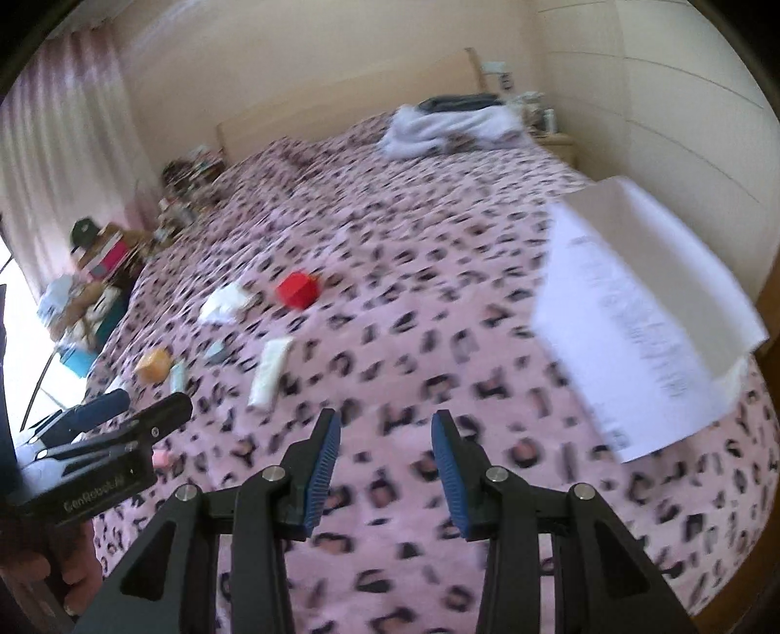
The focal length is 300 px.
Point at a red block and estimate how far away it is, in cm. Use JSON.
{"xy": [299, 291], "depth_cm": 45.3}
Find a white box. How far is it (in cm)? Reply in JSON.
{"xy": [627, 322], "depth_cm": 15.6}
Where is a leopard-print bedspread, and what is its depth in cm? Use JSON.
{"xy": [426, 254], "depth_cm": 46.8}
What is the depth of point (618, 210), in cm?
20.1
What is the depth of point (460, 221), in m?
0.514
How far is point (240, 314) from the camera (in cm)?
49.2
